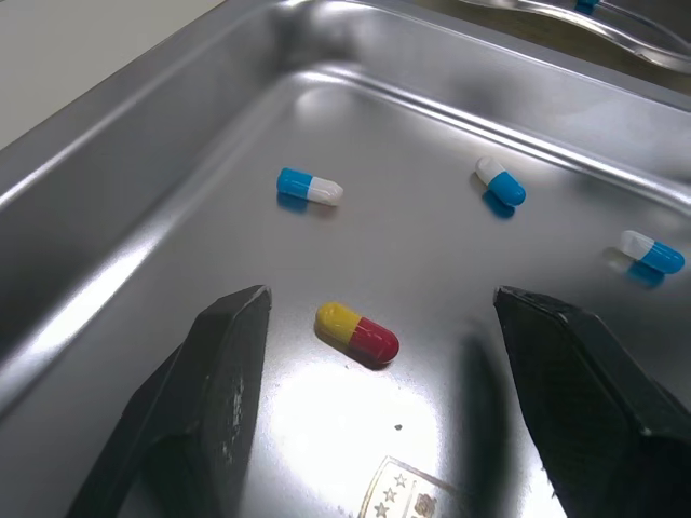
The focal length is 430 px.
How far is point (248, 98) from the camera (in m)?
0.14
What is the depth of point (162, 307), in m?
0.10
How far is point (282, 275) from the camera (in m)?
0.11
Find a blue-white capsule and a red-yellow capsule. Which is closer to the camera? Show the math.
Blue-white capsule: at (500, 182), depth ≈ 13.3 cm
Red-yellow capsule: at (339, 323), depth ≈ 9.9 cm
Compare the depths: 9.9 < 13.3
Closer: red-yellow capsule
